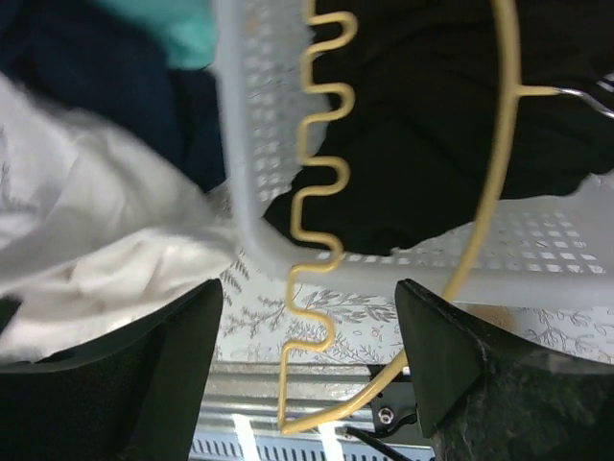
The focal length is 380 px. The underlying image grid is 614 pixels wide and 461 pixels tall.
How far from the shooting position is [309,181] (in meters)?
0.240

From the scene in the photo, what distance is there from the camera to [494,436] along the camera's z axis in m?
0.068

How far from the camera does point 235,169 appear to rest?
236mm

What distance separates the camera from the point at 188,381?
4.14 inches

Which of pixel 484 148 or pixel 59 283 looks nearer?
pixel 484 148

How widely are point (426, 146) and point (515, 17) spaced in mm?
83

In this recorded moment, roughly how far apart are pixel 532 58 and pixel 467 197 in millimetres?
83

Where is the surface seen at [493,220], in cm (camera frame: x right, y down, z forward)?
(12.8, -1.0, 26.1)

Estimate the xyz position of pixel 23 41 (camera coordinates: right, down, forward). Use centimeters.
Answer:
(-21.6, -14.5, 28.0)

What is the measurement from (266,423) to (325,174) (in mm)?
309

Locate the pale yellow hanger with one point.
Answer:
(315,193)

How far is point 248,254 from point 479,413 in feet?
0.626

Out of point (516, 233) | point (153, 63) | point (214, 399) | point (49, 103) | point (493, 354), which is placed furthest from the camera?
point (214, 399)

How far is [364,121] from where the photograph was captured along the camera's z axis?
234 millimetres

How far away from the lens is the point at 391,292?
0.224 metres

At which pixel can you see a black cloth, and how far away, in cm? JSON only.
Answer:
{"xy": [422, 124], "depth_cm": 21.8}

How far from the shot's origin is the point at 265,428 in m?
0.416

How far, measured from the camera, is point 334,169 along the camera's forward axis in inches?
9.23

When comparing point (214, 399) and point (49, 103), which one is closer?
point (49, 103)

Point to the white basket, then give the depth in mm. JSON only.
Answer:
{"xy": [245, 153], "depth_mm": 236}
